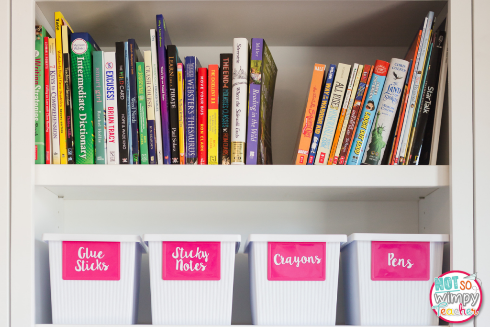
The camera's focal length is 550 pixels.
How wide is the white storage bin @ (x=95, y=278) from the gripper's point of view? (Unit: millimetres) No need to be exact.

The estimated width of the white storage bin @ (x=95, y=278) is 182 millimetres.

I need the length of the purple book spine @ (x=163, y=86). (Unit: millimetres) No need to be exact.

End to end, the purple book spine @ (x=163, y=86) spans about 276 millimetres.

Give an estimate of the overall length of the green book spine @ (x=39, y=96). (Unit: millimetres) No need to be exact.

The overall length of the green book spine @ (x=39, y=96) works out to 250 millimetres.

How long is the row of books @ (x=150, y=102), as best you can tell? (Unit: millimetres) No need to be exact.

At its longest, the row of books @ (x=150, y=102) measures roughly 437 millimetres.

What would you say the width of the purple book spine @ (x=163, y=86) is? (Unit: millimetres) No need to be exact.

The real-world width of the purple book spine @ (x=163, y=86) is close to 14 millimetres.

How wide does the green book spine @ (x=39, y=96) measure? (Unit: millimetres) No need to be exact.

The real-world width of the green book spine @ (x=39, y=96) is close to 18 millimetres.

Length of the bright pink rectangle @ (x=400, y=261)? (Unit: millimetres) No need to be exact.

In the real world, the longest dimension of the bright pink rectangle @ (x=400, y=261) is about 106 millimetres.

